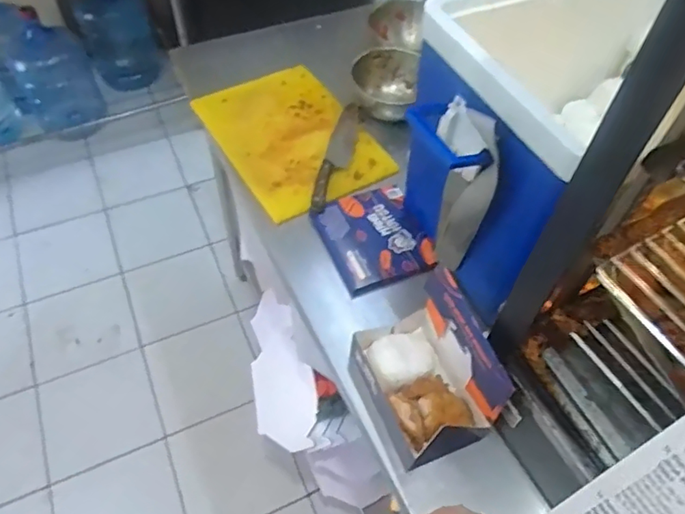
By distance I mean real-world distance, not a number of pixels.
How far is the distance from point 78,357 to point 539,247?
1.443 m

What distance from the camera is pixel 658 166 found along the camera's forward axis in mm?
388

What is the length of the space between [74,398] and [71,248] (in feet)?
1.657

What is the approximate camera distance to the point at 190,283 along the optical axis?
1.670m

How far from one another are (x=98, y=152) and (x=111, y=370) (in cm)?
82.7

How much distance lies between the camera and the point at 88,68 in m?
1.921

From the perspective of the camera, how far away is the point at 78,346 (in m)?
1.553

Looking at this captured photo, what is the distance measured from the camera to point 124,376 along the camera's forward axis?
1512 mm

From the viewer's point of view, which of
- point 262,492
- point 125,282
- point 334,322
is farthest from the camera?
point 125,282

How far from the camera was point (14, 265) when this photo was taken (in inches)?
66.19

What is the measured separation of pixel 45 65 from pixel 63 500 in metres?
1.334

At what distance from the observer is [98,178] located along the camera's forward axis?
6.237 ft

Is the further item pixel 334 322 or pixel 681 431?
pixel 334 322

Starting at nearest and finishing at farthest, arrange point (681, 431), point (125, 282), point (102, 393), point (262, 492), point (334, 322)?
point (681, 431), point (334, 322), point (262, 492), point (102, 393), point (125, 282)

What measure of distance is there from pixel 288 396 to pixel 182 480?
19.50 inches

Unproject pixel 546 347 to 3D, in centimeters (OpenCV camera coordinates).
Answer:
(22.6, 10.0, 59.6)

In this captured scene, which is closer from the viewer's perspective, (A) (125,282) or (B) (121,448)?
(B) (121,448)

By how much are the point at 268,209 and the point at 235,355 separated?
0.770 m

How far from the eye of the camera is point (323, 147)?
96.0 centimetres

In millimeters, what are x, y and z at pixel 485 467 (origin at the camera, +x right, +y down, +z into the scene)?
(172, 252, 646)

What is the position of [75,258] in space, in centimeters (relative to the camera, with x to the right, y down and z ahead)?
(-84.2, 0.5, 171.6)

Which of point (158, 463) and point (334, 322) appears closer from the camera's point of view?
point (334, 322)

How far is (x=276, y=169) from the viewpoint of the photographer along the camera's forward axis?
3.003 ft
